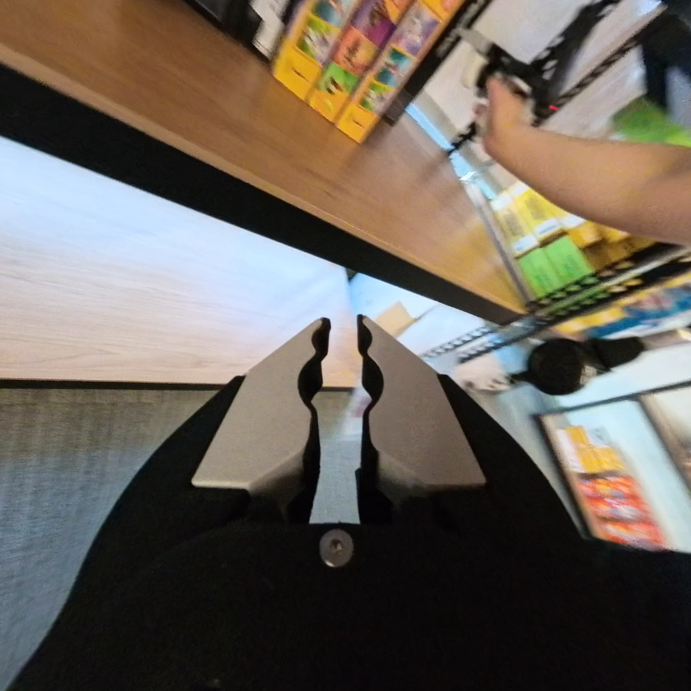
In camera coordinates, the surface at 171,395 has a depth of 74 cm.
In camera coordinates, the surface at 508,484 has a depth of 6 cm.
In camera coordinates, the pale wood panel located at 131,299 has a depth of 68 cm.
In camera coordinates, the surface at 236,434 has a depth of 8 cm.
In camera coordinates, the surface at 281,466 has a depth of 7 cm.
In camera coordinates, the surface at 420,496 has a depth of 6 cm.
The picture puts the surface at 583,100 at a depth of 88 cm.
